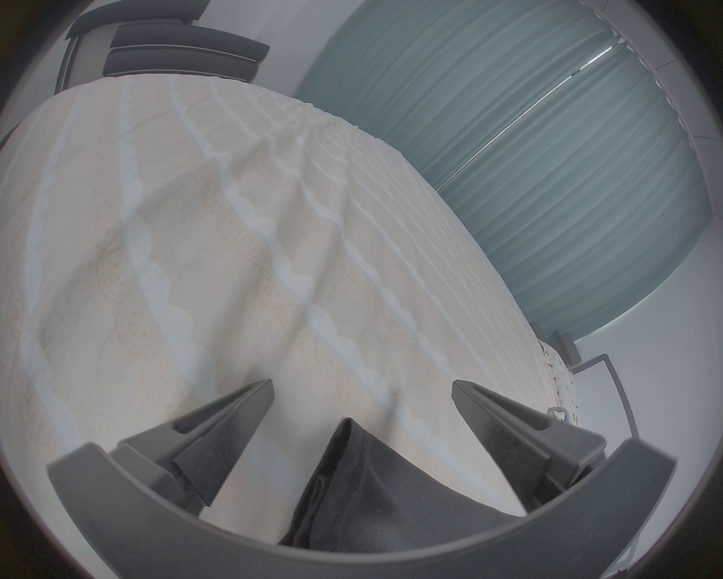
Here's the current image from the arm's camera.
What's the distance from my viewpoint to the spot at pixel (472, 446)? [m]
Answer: The camera is 0.150 meters from the spot at pixel (472, 446).
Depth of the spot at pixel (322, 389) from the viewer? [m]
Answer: I'd estimate 0.102 meters.
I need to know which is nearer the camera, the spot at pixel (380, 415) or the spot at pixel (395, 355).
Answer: It looks like the spot at pixel (380, 415) is nearer.
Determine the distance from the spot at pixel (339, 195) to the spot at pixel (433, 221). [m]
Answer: About 0.338 meters apart.
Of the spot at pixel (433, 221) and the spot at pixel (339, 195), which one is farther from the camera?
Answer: The spot at pixel (433, 221) sits farther back.
